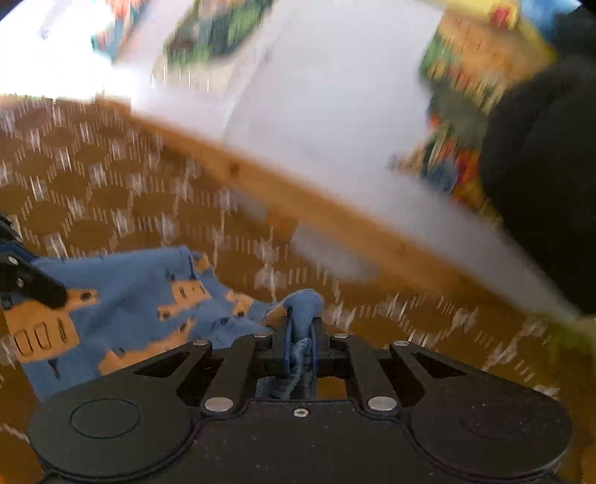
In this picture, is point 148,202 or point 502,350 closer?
point 502,350

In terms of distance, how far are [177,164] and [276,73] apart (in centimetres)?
24.5

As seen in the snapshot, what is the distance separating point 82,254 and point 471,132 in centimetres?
58.7

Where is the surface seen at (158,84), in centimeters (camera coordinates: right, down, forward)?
(-33.8, -40.8, 49.4)

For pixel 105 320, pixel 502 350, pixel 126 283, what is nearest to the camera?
pixel 105 320

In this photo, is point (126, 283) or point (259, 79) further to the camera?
point (259, 79)

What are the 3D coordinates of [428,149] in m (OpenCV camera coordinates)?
(0.205, -0.175, 0.391)

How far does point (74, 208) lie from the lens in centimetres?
27.6

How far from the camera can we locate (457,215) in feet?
1.296

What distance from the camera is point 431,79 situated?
0.358 meters

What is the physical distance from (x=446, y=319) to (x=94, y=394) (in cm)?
34.4

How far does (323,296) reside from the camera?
33.0cm

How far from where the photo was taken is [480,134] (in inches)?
13.99

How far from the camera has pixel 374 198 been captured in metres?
0.426

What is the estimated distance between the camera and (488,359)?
0.226 m

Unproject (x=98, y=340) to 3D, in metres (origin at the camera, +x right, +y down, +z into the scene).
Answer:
(-0.134, 0.055, 0.141)

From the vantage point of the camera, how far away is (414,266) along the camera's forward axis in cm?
36.7

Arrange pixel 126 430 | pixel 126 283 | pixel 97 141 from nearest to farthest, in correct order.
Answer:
pixel 126 430 → pixel 126 283 → pixel 97 141

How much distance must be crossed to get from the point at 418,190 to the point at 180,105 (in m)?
0.506

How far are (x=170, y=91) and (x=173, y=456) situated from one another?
0.667 metres

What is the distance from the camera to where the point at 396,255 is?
373mm

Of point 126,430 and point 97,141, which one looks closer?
point 126,430

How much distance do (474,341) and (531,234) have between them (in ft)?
0.455
